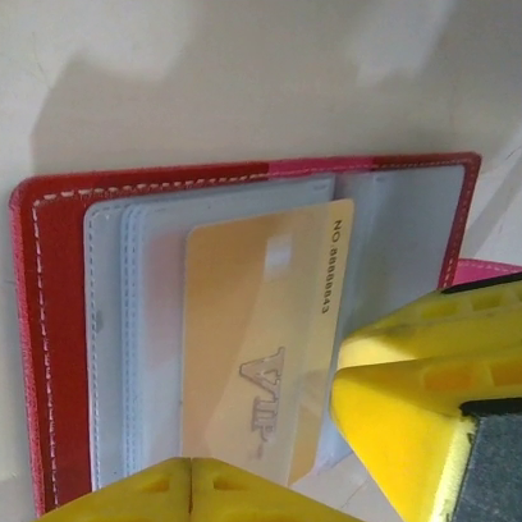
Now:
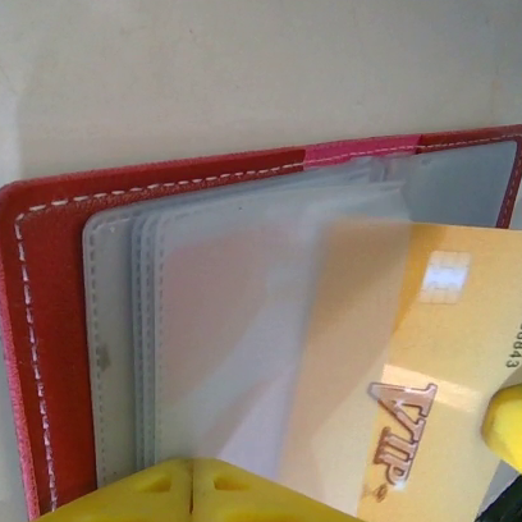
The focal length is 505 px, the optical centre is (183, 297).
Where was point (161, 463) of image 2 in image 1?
moved
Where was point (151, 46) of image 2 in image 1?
[157, 59]
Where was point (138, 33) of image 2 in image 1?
[147, 49]
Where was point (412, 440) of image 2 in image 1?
hidden
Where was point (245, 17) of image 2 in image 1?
[231, 38]
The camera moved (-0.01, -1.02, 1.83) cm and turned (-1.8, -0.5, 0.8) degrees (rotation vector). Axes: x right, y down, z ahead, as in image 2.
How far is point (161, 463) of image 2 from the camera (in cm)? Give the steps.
In image 1: it moved, so can't triangulate
Depth by eye: about 8.7 cm
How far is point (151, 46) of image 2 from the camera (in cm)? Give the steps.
In image 1: (157, 59)
Lens distortion: small
Corrected for the turn = (157, 59) rotated by (1.8, 0.5, -0.8) degrees = (158, 40)
Disparity in x = 158 - 151 = 7 px, too small to triangulate
Depth by eye: about 7.0 cm
